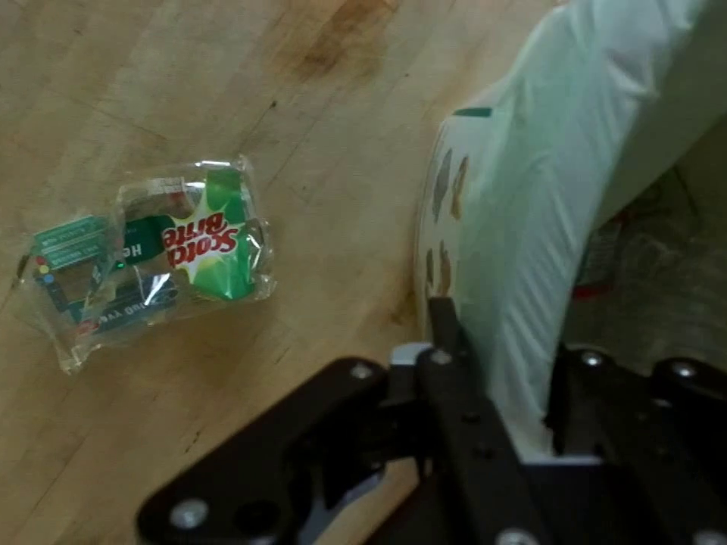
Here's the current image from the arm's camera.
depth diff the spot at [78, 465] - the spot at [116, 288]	5.3 cm.
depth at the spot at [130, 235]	28.9 cm.
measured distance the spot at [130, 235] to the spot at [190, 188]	3.8 cm.
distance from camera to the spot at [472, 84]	30.6 cm.
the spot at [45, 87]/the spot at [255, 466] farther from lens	The spot at [45, 87].
